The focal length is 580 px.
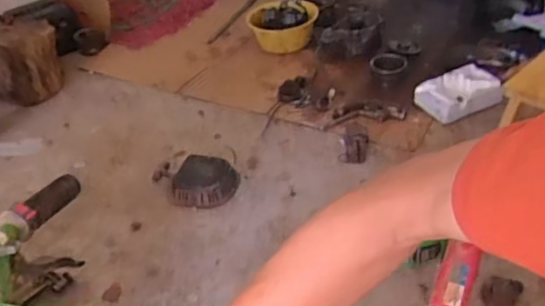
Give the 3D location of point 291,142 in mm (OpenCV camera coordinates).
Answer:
(49, -28, 1508)

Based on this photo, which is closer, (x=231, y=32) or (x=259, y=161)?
(x=259, y=161)

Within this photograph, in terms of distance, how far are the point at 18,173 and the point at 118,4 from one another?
2.506 feet

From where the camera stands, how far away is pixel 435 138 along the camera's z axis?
1.459m

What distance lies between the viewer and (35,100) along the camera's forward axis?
5.832ft

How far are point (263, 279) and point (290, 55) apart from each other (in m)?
1.361

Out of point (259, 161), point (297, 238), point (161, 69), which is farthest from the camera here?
point (161, 69)

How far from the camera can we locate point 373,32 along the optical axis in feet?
5.586

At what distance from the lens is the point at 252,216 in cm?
133.6

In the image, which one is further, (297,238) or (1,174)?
(1,174)

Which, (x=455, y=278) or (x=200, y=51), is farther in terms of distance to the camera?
(x=200, y=51)

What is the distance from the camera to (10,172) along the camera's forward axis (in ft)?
4.970

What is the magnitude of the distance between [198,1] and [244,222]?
103.9cm

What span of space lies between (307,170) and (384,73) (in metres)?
0.403

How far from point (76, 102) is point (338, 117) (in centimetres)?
79.7

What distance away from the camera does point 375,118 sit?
1504mm

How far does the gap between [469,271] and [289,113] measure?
1123 mm

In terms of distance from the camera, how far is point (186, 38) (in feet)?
6.405

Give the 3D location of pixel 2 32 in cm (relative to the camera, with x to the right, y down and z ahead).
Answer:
(-76.9, -34.3, 165.2)

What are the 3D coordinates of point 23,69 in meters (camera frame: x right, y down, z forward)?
(-0.726, -0.245, 1.691)

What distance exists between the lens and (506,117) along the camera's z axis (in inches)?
49.39

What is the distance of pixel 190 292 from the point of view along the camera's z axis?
3.899ft

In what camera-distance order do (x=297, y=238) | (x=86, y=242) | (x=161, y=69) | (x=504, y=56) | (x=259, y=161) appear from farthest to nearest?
(x=161, y=69) > (x=504, y=56) > (x=259, y=161) > (x=86, y=242) > (x=297, y=238)
